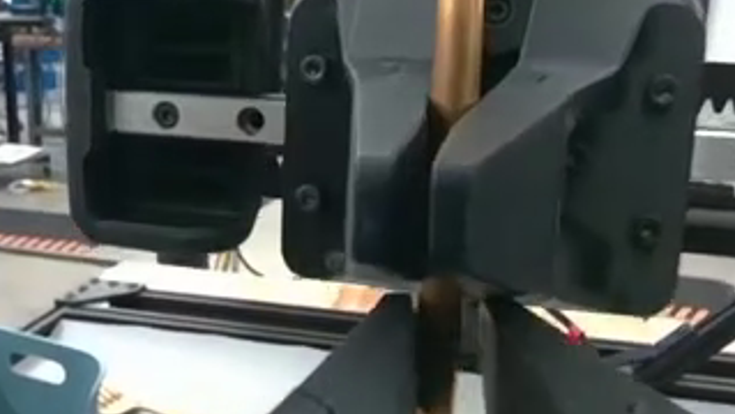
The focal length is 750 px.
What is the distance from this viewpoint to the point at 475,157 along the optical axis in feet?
0.297

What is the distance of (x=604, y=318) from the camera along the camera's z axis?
67.4 centimetres

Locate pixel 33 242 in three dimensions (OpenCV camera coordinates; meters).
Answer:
(-1.464, 0.156, 3.290)

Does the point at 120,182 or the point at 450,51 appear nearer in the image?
the point at 450,51

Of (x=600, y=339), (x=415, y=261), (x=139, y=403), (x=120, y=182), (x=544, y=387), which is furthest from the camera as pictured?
(x=600, y=339)

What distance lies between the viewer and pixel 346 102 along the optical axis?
13.6 cm

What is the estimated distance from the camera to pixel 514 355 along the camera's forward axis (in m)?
0.086

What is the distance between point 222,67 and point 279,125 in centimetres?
2.0

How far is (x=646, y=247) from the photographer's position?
0.407 feet

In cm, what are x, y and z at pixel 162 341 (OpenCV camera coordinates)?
(-17.1, 11.3, 62.8)

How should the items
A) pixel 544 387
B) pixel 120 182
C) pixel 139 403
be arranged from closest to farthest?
pixel 544 387 < pixel 120 182 < pixel 139 403

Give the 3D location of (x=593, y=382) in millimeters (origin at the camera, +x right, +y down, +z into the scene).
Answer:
(23, 18, 76)

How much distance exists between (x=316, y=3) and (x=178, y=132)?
4.6cm

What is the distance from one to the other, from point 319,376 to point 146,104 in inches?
4.03

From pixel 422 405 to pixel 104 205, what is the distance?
97mm

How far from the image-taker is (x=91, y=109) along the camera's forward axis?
15.9 centimetres

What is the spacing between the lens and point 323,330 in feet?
2.143

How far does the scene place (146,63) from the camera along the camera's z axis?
0.165m

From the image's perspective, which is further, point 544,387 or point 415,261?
point 415,261

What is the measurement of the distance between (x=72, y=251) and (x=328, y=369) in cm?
334.9

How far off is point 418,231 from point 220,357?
53.5cm

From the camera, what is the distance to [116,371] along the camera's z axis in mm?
578

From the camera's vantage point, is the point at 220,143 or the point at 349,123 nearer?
the point at 349,123
